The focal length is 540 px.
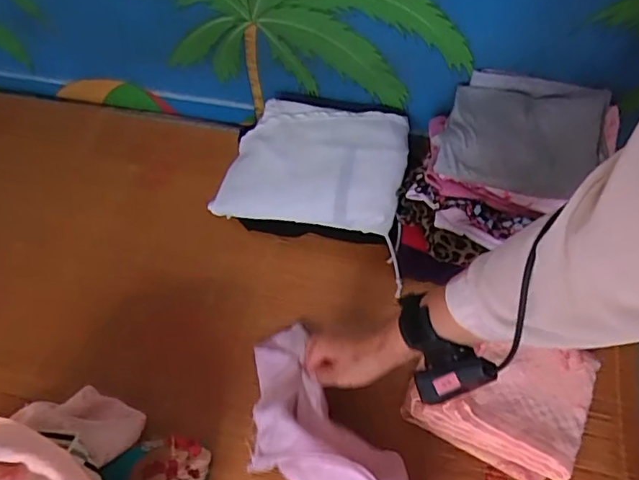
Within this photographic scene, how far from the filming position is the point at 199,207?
0.819m

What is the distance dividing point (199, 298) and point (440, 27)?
18.55 inches

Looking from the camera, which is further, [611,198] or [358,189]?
[358,189]

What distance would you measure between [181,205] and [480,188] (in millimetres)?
451

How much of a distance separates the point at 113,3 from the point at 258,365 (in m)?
0.527

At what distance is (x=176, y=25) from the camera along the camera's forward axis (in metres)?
0.753

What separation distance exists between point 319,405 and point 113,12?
0.602 m

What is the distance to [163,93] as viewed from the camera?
889 mm

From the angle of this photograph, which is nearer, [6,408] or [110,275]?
[6,408]

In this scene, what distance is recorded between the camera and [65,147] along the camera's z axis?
89.8 cm

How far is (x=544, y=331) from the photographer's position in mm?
411

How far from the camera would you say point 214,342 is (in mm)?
694

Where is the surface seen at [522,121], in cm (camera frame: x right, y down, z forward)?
(25.4, -14.8, 66.2)

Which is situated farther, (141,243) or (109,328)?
(141,243)

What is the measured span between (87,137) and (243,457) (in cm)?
59.1

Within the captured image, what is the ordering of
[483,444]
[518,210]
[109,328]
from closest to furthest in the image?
[483,444] → [518,210] → [109,328]

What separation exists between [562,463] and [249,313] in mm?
407

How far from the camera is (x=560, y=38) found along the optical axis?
65.8 cm

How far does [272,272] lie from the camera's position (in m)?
0.760

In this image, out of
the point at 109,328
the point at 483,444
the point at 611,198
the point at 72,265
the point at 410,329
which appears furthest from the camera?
the point at 72,265

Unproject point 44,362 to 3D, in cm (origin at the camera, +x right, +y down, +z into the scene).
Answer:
(-35.3, 15.8, 70.2)

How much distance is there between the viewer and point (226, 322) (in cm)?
70.8

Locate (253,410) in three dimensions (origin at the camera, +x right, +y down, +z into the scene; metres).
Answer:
(-0.076, 0.197, 0.626)
